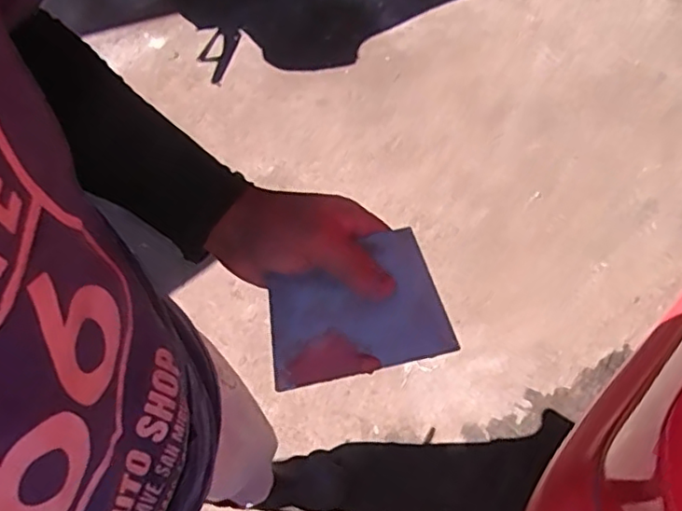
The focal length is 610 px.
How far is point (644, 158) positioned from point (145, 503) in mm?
1551

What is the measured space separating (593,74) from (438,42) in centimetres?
44.6

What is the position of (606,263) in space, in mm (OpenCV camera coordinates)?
(621, 18, 1424)

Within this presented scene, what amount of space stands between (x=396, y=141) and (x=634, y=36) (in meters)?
0.809

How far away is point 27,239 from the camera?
0.755ft

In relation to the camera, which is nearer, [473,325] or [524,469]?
[524,469]

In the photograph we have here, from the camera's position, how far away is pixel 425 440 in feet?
4.115

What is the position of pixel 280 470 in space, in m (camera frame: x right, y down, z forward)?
(-0.122, 0.433, 1.227)

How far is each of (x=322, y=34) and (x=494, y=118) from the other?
688mm

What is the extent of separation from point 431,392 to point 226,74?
1.132 metres

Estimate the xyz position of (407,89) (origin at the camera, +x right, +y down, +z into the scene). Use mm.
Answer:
(190, -477, 1743)

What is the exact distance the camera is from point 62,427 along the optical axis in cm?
25.6

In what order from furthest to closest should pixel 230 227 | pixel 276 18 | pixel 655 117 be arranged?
pixel 276 18 > pixel 655 117 > pixel 230 227

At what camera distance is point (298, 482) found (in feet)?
4.004

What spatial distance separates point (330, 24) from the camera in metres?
2.003

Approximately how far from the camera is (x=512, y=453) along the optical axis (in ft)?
4.054

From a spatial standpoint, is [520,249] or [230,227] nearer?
[230,227]

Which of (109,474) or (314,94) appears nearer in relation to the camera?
(109,474)

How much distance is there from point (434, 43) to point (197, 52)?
0.723 metres

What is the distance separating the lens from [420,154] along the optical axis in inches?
59.91

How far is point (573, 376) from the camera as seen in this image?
130.2 centimetres

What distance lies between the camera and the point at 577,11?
72.33 inches

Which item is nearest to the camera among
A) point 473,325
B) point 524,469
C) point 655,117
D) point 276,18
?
point 524,469
